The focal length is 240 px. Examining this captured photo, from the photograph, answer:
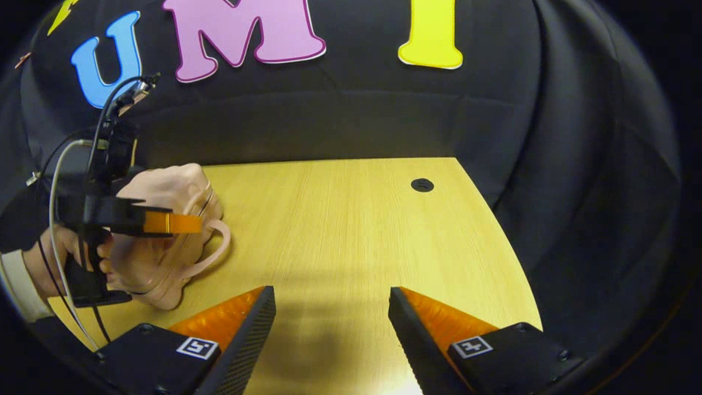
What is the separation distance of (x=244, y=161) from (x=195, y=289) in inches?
16.79

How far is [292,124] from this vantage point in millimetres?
536

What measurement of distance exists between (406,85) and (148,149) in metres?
0.773

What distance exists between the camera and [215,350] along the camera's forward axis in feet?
0.199

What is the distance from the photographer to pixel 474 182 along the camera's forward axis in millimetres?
709

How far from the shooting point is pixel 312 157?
2.046 ft

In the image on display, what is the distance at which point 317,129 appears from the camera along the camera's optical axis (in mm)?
555

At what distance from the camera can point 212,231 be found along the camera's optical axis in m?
0.433

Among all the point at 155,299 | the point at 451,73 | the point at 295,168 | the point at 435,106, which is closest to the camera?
the point at 155,299

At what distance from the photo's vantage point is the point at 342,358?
0.248 metres

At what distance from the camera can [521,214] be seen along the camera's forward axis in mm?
662

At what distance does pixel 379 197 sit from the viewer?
0.525 meters

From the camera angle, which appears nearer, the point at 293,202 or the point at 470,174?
the point at 293,202

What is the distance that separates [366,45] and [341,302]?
1.774ft

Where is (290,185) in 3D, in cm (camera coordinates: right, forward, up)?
(-14.8, 56.9, 3.2)

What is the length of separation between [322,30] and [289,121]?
0.840ft

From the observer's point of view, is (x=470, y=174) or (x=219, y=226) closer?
(x=219, y=226)

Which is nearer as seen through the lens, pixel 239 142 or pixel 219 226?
pixel 219 226

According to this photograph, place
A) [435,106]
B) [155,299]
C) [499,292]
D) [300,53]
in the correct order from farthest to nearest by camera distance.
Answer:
[435,106], [300,53], [499,292], [155,299]

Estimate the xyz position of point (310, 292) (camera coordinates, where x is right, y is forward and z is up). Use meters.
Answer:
(-0.059, 0.338, -0.168)

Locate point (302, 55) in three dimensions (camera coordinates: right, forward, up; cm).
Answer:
(-9.1, 40.1, 33.1)

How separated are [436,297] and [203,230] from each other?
0.440 meters

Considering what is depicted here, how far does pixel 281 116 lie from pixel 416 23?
1.326ft
